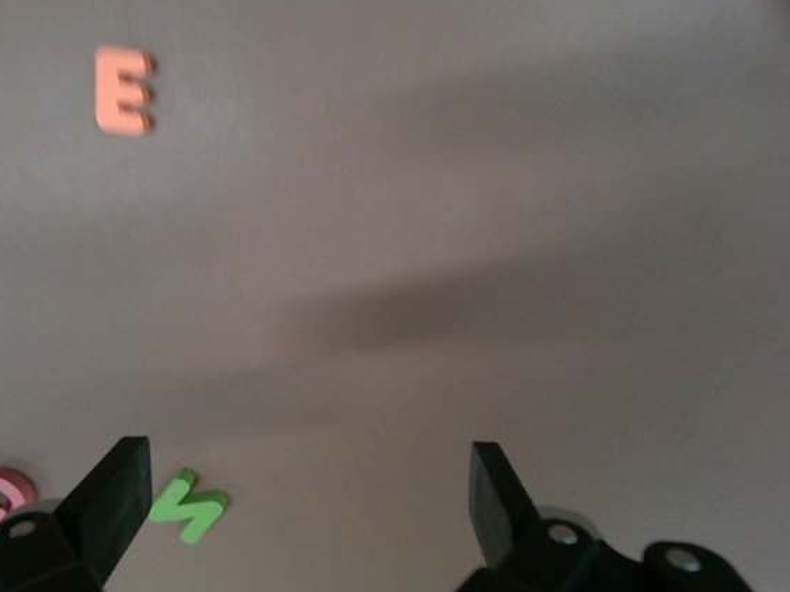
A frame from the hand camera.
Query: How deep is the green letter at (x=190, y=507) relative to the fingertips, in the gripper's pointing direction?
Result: 10.4 cm
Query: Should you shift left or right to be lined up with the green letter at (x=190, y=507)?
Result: Left
